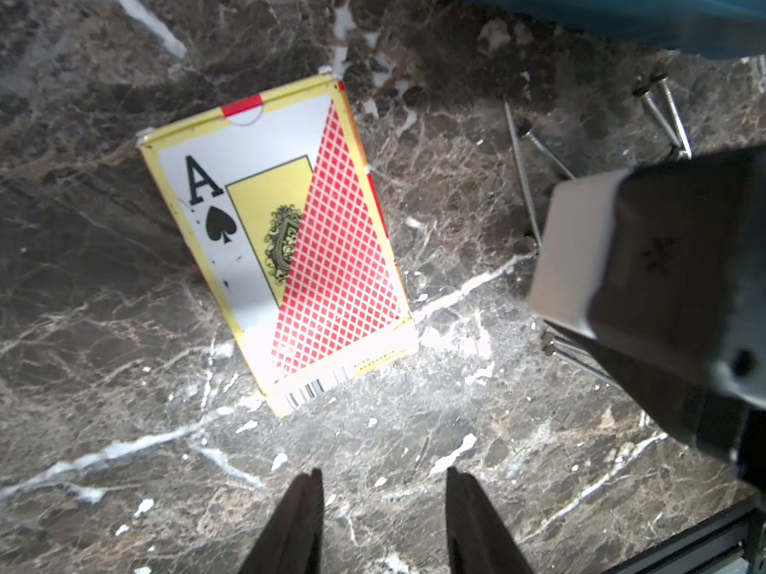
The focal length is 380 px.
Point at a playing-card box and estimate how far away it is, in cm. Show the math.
Pixel: (260, 171)
Opposite edges: (234, 102), (364, 372)
Apparent size = sqrt((364 - 234)^2 + (372 - 102)^2) = 300 px
Real size ≈ 10.2 cm
Distance from the camera = focal length * real size / apparent size = 380 * 10.2 / 300 = 12.9 cm
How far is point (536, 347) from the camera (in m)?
0.209
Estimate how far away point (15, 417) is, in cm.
13.2
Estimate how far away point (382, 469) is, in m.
0.191
